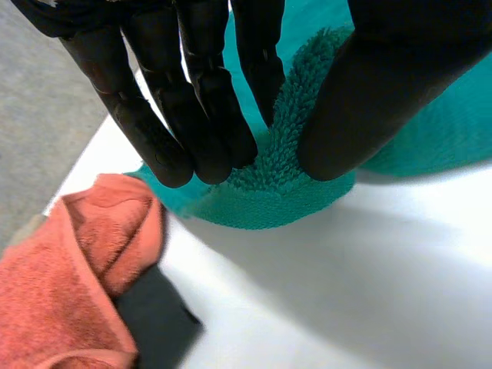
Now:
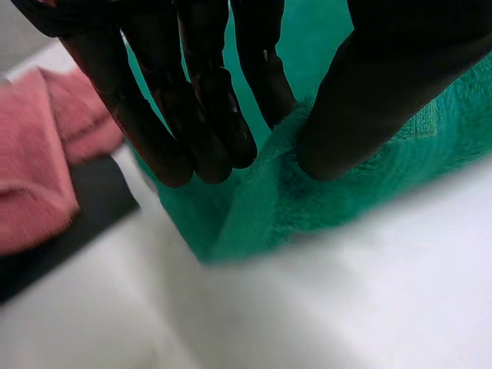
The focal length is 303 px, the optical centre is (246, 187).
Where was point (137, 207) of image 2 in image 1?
[202, 326]
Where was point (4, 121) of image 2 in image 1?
[35, 281]
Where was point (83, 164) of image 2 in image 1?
[127, 288]
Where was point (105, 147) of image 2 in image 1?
[148, 261]
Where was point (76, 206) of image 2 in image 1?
[134, 352]
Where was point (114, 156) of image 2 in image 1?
[158, 264]
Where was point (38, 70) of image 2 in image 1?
[61, 201]
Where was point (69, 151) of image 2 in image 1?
[108, 281]
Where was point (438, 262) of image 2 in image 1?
out of view
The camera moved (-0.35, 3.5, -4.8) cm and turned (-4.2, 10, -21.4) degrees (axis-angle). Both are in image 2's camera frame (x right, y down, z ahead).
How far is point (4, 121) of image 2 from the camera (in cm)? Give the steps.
Match in image 1: (35, 281)
Lens distortion: small
Without the rotation = (35, 281) rotated by (4.2, -10, 21.4) degrees = (-71, 165)
Disparity in x = -71 - 4 = -75 px
Pixels from centre = -71 - 246 = -317 px
Depth = (focal length * move right - pixels from centre * move ahead) / disparity = (303 * (-0.35) - (-317) * (-4.8)) / (-75) = (-106.05 - 1521.6) / (-75) = -1627.65 / (-75) = 21.7 cm
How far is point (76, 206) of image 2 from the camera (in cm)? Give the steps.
Match in image 1: (134, 352)
Lens distortion: small
Without the rotation = (134, 352) rotated by (4.2, -10, 21.4) degrees = (21, 275)
Disparity in y = 275 - 206 = 69 px
Pixels from centre = 275 - 187 = 88 px
Depth = (focal length * move down - pixels from centre * move ahead) / disparity = (303 * 3.5 - 88 * (-4.8)) / 69 = (1060.5 - (-422.4)) / 69 = 1482.9 / 69 = 21.5 cm
